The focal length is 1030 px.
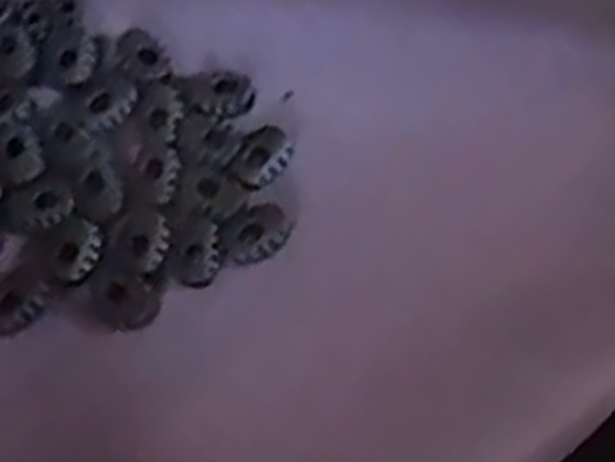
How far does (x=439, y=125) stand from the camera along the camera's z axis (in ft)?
1.14

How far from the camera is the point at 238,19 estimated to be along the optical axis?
36.7 centimetres

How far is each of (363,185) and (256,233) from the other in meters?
0.04

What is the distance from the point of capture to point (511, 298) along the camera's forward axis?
0.34 m

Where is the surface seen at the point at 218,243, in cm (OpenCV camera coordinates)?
(-2.9, 0.4, 34.0)

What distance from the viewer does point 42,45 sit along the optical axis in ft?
1.22

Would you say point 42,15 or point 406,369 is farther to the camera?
point 42,15

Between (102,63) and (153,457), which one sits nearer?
(153,457)

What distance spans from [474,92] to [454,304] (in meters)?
0.07

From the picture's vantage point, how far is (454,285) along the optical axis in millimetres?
342

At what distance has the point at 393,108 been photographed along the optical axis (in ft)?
1.15

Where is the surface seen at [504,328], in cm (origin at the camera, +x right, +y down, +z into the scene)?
(6.5, 3.2, 33.8)

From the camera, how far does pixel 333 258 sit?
1.126ft

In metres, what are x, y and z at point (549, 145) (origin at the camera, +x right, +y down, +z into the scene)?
(0.081, -0.029, 0.343)

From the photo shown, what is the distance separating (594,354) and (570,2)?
118mm

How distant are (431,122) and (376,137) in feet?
0.06

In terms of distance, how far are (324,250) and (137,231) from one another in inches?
2.45

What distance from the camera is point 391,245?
13.55 inches

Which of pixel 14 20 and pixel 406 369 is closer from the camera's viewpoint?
pixel 406 369

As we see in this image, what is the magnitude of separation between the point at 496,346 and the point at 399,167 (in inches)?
2.69

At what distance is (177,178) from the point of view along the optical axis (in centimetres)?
34.7
